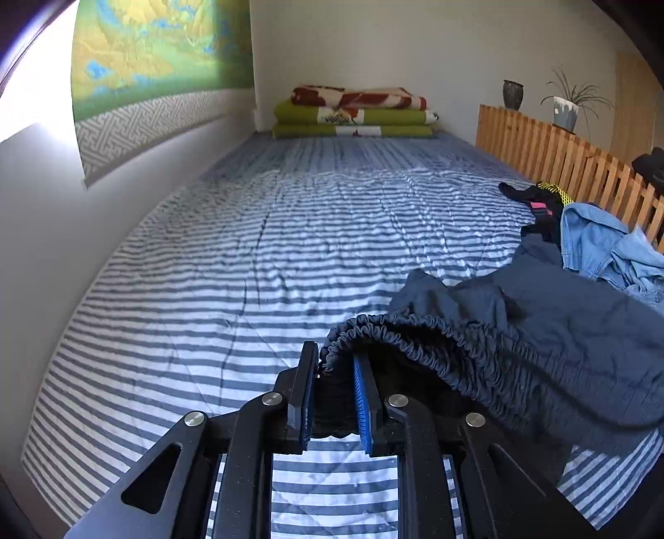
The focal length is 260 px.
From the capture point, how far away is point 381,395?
7.7cm

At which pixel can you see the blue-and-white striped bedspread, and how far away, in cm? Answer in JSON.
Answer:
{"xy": [270, 257], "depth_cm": 43.0}

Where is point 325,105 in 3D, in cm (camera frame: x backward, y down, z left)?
(-116.2, -95.0, 4.6)

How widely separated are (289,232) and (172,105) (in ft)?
2.284

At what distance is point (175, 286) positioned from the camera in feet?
1.267

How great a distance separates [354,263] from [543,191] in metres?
0.607

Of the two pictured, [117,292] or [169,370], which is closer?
[169,370]

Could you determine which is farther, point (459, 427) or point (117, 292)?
point (117, 292)

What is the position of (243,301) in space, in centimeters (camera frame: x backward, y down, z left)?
(-35.6, 3.0, 13.1)

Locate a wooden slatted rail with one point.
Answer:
(560,166)

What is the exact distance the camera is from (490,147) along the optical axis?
1.112m

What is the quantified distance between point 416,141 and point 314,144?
54.6cm

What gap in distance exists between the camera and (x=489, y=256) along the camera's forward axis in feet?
1.330

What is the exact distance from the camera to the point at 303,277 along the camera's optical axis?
1.270 feet

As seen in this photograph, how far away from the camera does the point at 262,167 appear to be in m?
0.876

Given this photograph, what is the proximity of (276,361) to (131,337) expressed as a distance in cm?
25.6

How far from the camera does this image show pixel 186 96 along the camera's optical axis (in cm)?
65.1

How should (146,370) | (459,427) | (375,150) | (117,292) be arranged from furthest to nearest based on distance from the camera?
(375,150) → (117,292) → (146,370) → (459,427)

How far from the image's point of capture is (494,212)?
1.741ft
